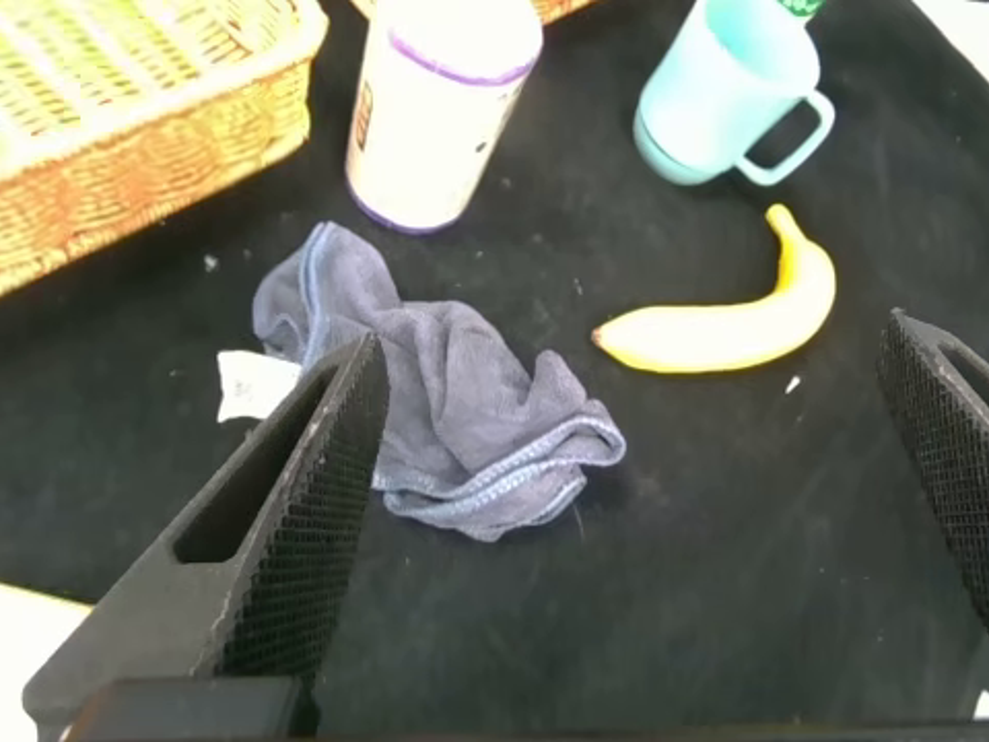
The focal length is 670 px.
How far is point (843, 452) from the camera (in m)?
0.40
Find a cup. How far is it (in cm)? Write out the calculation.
Position in the image: (736, 75)
Edges: (643, 92), (816, 92)
Span in the image = 816 − 643 = 173 px
Actual span ≈ 9.7 cm
Distance = focal length × actual span ÷ span in the image = 670 × 9.7 ÷ 173 = 37.6 cm
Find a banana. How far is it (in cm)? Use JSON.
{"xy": [666, 339], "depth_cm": 34.5}
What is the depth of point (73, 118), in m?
0.28
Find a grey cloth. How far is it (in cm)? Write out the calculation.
Position in the image: (497, 431)
Edges: (304, 246), (551, 517)
Span in the image = √((551 − 304)² + (517 − 246)²) = 367 px
Actual span ≈ 15.2 cm
Distance = focal length × actual span ÷ span in the image = 670 × 15.2 ÷ 367 = 27.7 cm
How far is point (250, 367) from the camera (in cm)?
23.6
